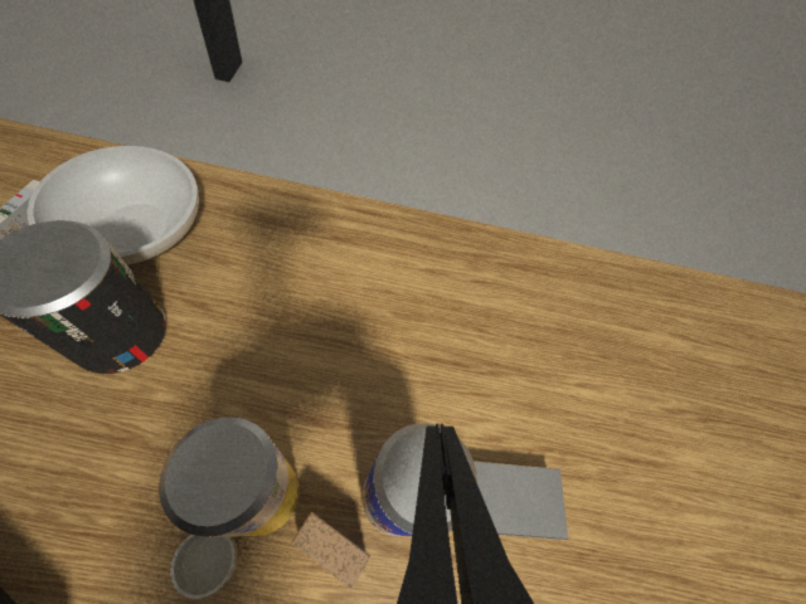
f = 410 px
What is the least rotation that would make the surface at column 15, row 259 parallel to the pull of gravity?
Around 90 deg
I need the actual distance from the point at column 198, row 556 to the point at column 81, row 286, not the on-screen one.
Around 196 mm
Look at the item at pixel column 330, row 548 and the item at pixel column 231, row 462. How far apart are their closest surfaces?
Around 15 mm
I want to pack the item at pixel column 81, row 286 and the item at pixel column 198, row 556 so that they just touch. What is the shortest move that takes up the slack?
Around 142 mm
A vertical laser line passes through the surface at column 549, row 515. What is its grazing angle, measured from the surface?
Around 90 deg
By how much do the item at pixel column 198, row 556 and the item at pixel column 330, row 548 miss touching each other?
Around 40 mm
